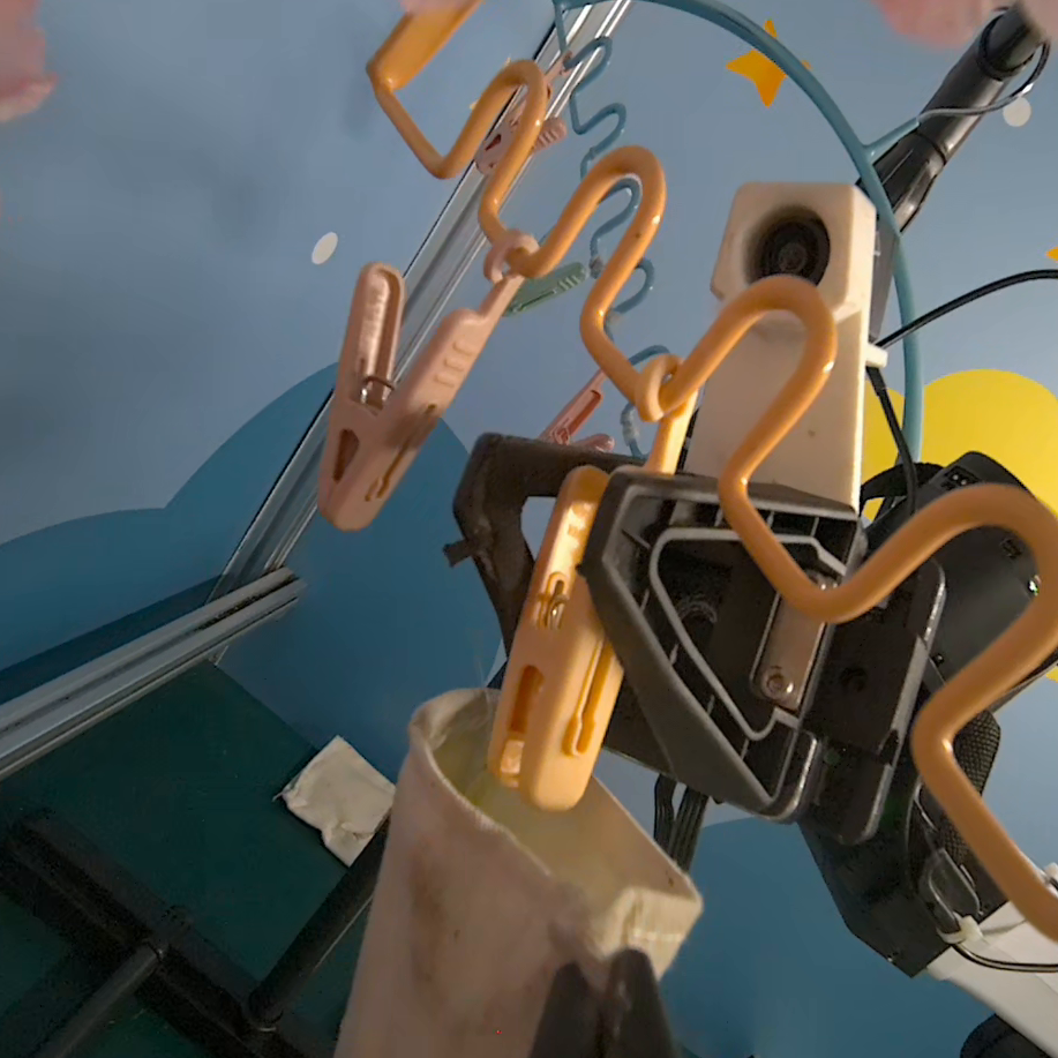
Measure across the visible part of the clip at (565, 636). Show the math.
Physical span ≈ 1.7 cm
Edge pixels: (518, 625), (611, 648)
Apparent span = sqrt((611 - 518)^2 + (648 - 625)^2) = 96 px
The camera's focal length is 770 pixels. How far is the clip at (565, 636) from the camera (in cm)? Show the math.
Distance = focal length * physical span / apparent span = 770 * 1.7 / 96 = 13.6 cm
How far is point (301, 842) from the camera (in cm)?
65.1
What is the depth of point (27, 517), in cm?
44.8
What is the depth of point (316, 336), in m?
0.617
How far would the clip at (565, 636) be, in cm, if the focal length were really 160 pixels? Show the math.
Distance = focal length * physical span / apparent span = 160 * 1.7 / 96 = 2.8 cm
